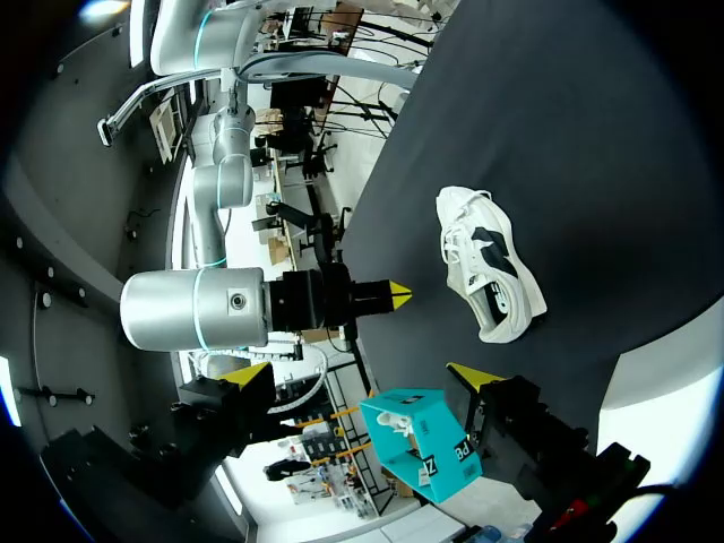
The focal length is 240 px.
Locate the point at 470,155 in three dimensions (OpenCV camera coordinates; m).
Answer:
(0.207, -0.228, 0.371)

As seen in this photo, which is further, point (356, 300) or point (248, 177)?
point (248, 177)

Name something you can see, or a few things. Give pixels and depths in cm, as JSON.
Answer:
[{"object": "sneaker", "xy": [489, 259], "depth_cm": 31.1}]

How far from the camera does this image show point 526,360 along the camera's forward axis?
0.330 m

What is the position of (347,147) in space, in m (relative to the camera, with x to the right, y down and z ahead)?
(-0.143, -1.593, 2.629)

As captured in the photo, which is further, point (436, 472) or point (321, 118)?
point (321, 118)

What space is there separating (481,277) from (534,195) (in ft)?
0.524

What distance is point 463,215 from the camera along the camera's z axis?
35.4 cm

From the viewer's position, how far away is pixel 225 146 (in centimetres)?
53.2

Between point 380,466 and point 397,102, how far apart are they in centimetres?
428.2

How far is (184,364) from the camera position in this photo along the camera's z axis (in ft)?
7.523

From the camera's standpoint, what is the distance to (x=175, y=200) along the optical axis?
297.5 cm

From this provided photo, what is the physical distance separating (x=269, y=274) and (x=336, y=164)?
190.1cm

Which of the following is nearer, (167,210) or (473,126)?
(473,126)

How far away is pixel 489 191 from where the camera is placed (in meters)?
0.355

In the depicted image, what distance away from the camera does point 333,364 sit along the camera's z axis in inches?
129.11

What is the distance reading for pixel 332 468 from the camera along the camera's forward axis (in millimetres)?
2540

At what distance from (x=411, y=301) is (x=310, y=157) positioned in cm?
315.3
